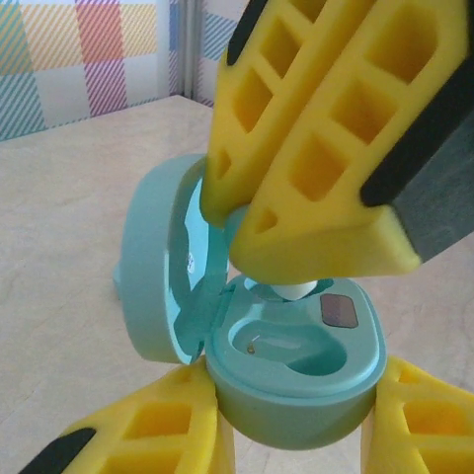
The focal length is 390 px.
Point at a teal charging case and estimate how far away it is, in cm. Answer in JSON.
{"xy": [262, 357], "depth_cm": 8.0}
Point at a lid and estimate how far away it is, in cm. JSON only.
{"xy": [169, 300], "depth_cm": 6.2}
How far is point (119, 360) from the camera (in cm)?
31.8
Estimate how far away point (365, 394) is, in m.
0.070
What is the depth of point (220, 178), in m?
0.083
